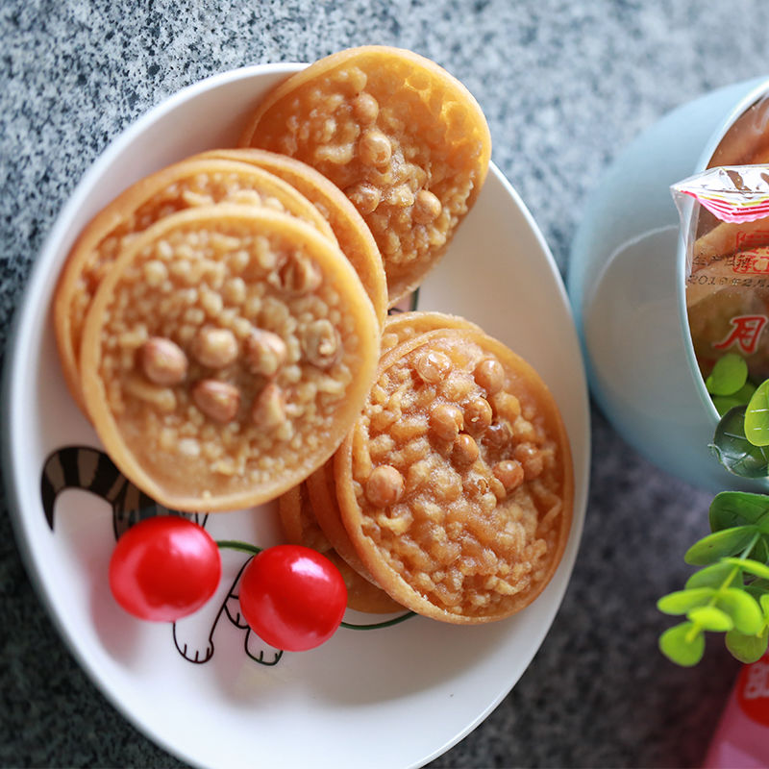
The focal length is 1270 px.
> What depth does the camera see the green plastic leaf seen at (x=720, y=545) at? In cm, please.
31.9
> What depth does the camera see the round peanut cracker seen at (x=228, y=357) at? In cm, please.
28.2
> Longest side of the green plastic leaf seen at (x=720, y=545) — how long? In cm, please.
2.0
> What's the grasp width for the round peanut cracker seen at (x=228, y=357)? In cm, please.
7.0
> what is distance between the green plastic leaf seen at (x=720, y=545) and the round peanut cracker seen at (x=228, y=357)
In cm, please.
13.3
